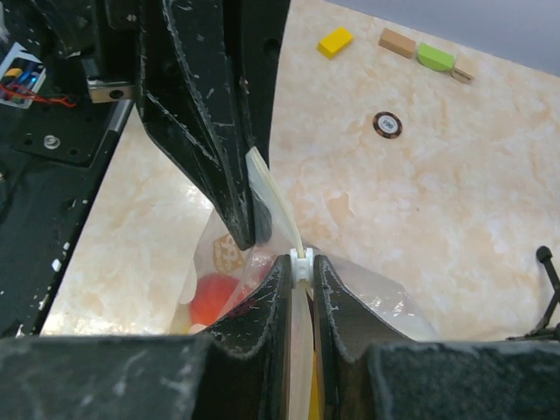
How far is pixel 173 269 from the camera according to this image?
0.366 m

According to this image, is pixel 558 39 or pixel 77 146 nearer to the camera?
pixel 77 146

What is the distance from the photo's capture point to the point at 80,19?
0.308 m

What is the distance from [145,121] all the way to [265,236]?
0.260 feet

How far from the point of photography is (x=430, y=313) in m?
0.388

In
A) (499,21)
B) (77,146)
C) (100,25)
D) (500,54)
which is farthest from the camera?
(500,54)

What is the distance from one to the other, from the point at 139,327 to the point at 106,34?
0.259 m

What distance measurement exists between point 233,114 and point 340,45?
0.413 meters

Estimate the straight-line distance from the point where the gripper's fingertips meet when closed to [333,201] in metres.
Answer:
0.279

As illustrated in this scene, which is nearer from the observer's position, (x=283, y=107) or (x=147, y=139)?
(x=147, y=139)

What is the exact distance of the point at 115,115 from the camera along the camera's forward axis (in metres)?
0.417

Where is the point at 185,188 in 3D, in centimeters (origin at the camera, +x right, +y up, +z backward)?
(-9.6, 2.2, -39.9)

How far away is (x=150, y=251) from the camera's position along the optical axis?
369 millimetres

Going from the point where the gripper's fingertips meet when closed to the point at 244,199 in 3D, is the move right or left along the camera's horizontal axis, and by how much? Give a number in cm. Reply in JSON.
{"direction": "left", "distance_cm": 2.4}

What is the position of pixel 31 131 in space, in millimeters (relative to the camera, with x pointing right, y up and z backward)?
(-239, 76, -386)

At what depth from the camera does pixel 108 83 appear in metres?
0.173

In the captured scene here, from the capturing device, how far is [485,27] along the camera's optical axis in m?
0.594

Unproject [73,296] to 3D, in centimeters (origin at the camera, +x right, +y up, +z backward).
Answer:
(-17.9, -7.5, -34.4)

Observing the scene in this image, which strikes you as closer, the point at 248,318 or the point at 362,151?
the point at 248,318

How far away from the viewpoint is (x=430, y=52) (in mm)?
525

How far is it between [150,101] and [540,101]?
0.607m

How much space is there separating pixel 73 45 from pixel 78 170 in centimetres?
11.9

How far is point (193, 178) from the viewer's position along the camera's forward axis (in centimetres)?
17.8

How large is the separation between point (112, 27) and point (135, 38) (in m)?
0.018

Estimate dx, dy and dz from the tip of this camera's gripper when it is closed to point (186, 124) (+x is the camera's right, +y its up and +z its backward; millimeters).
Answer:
(-49, 57, -15)

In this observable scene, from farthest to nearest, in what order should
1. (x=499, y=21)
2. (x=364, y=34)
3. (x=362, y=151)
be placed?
(x=499, y=21) > (x=364, y=34) > (x=362, y=151)

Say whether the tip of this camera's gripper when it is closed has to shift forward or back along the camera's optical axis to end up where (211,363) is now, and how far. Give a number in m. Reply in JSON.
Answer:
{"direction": "back", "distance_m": 0.115}
